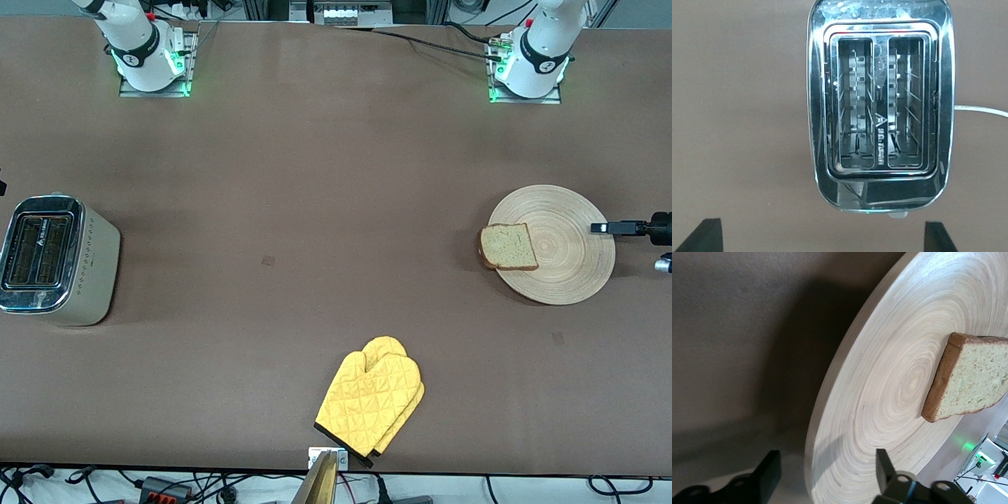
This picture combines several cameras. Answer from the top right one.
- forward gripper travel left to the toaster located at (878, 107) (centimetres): 21
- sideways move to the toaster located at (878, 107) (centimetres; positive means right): 4
